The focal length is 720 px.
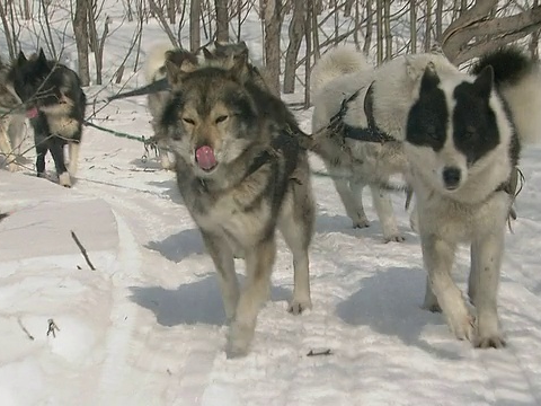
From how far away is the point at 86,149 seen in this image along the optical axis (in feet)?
40.3

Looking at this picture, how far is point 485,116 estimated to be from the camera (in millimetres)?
3217

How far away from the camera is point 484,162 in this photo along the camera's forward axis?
323 centimetres

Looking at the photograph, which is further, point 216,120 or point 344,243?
point 344,243

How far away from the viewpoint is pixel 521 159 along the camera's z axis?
9.86 feet

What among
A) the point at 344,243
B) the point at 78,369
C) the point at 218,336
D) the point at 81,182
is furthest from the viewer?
the point at 81,182

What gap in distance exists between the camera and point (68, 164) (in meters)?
9.45

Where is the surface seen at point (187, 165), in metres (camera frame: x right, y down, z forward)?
(-0.44, -0.20, 3.87)

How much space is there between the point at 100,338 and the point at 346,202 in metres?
3.69

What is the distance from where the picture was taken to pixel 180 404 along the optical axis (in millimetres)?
3090

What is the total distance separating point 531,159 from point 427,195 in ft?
5.08

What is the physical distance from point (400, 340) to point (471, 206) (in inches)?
32.1

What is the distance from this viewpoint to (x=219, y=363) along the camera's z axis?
11.8 feet

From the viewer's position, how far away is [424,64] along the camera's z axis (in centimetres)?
498

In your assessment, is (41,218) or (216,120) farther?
(216,120)

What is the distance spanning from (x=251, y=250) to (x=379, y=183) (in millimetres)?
2412

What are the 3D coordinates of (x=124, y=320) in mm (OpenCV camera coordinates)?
(-763, 617, 3814)

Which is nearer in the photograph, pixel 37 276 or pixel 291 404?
pixel 37 276

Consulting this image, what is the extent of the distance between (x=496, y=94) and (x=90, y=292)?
2.15m

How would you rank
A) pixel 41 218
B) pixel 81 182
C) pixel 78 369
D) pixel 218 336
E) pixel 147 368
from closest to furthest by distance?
1. pixel 41 218
2. pixel 78 369
3. pixel 147 368
4. pixel 218 336
5. pixel 81 182

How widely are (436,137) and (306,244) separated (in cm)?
147

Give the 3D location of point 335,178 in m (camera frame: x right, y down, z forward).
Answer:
(0.56, -0.21, 6.19)

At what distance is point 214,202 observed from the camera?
3739 mm
